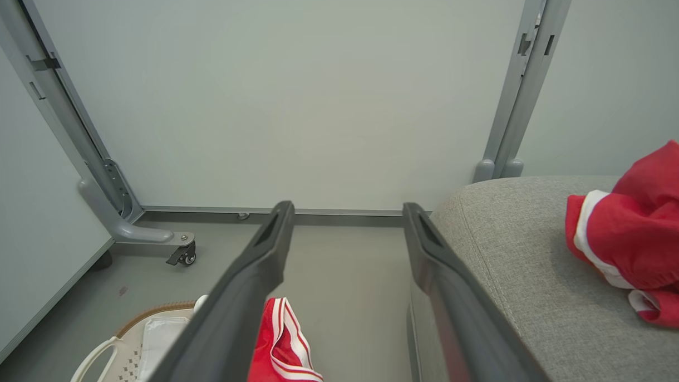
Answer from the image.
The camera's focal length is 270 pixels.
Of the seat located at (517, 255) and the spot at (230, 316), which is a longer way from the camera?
seat located at (517, 255)

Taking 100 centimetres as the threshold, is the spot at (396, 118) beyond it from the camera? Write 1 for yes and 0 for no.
0

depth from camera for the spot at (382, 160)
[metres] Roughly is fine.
0.65

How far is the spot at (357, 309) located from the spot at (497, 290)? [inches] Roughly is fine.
15

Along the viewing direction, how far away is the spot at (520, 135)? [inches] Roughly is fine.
23

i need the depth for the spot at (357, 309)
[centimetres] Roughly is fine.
58

